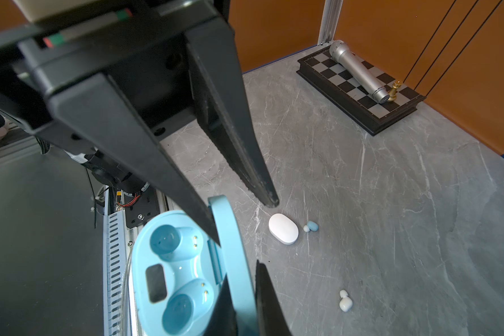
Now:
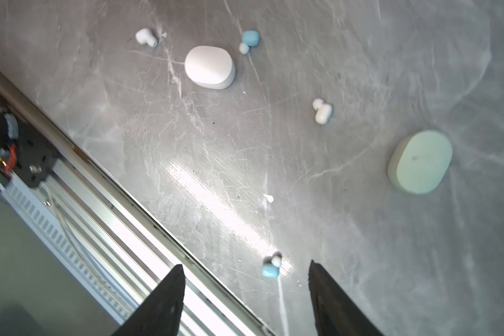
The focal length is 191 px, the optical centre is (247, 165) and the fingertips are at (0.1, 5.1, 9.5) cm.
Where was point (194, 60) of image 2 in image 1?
[276, 219]
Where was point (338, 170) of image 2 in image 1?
out of view
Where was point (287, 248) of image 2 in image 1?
out of view
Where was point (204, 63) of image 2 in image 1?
[281, 225]
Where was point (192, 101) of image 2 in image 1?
[261, 238]
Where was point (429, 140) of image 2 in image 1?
out of view
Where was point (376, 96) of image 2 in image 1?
[385, 314]
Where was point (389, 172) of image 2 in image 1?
out of view
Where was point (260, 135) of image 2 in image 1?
[297, 290]
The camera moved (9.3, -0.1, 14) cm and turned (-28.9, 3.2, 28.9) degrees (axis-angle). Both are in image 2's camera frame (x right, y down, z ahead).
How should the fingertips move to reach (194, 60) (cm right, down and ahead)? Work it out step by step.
Same point in image 1: (276, 219)
Lens distortion: small
Without the rotation = (276, 219) rotated by (28.9, -3.2, -28.9) degrees = (264, 106)
Parallax in x = 264 − 194 = 70 px
Pixels from centre = 264 − 247 = 17 px
Depth = (focal length × move right − pixels from centre × move ahead) / parallax = (191 × 9.3 − 17 × 14) / 70 = (1776.3 − 238) / 70 = 1538.3 / 70 = 22.0 cm
Right of the camera ≈ -6.2 cm
Down from the camera ≈ -11.3 cm
From the fingertips = (right, down, depth) − fingertips = (-6.2, -11.3, 22.0) − (0.1, 5.1, 9.5) = (-6.3, -16.4, 12.5) cm
Between the fingers? no
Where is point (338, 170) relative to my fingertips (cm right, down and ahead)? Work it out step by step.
Same point in image 1: out of view, so can't triangulate
Depth ≈ 22.3 cm
Right of the camera = (x − centre x) × depth / focal length = (338 − 247) × 22.3 / 191 = 10.6 cm
Down from the camera = (y − centre y) × depth / focal length = (170 − 165) × 22.3 / 191 = 0.6 cm
From the fingertips = (right, down, depth) − fingertips = (10.6, 0.6, 22.3) − (0.1, 5.1, 9.5) = (10.5, -4.5, 12.8) cm
Between the fingers? no
